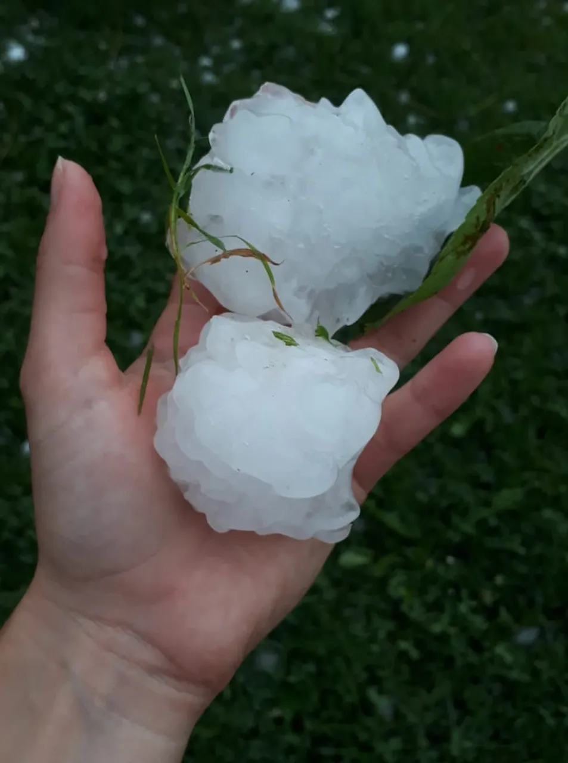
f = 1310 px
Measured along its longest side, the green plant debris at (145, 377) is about 0.019 m.
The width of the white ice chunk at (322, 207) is 0.086 m.
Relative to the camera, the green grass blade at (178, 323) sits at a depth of 0.349 m.
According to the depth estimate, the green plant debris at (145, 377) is 0.350 m from the camera.
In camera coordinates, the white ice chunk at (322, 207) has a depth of 0.375 m.
